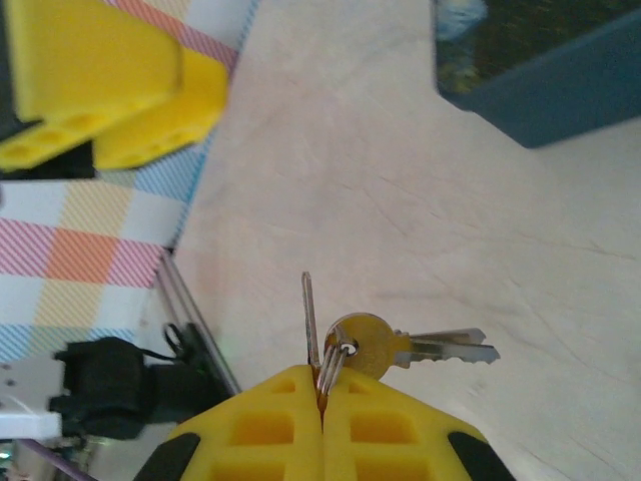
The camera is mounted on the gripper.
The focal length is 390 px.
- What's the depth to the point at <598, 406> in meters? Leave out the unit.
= 0.167
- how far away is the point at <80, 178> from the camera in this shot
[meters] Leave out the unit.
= 0.159
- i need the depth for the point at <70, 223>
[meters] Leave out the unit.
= 0.601
